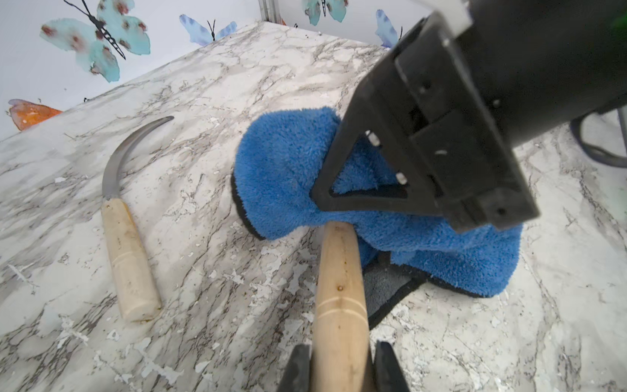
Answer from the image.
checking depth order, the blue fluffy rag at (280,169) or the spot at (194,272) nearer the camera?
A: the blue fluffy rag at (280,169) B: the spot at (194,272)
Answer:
A
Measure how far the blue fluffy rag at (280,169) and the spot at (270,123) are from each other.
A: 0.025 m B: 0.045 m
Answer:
A
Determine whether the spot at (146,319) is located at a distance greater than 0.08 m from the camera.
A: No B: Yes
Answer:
B
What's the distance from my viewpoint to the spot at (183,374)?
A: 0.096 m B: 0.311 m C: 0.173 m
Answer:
C
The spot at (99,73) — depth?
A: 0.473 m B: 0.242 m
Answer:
A
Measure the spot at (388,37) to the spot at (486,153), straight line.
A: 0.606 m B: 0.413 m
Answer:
A
